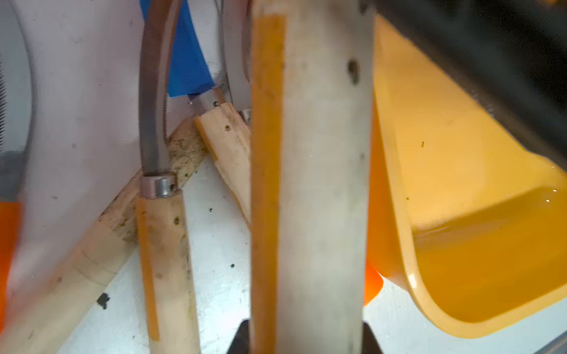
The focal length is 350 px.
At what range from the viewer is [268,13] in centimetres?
5.3

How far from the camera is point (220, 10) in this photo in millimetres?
207

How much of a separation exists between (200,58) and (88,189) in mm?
85

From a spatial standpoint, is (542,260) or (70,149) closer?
(70,149)

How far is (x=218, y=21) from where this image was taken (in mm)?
206

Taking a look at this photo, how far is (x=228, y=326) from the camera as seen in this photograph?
213 millimetres

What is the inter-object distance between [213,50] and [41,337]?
154 millimetres

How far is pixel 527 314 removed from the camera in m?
0.203

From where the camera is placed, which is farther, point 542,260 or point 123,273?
point 542,260

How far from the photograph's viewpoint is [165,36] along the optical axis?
0.161 meters

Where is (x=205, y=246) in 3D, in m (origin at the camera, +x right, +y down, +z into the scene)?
(-0.044, 0.036, 0.208)

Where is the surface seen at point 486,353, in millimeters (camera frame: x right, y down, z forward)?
(164, 132, 292)

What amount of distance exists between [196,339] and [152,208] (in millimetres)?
66

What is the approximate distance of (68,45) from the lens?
17.8 cm

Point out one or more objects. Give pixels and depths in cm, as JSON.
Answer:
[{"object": "wooden-handled sickle", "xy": [310, 136], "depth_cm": 5.4}]

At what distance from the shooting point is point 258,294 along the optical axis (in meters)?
0.063

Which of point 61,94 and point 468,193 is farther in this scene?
point 468,193

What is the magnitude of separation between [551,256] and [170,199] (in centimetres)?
25.4
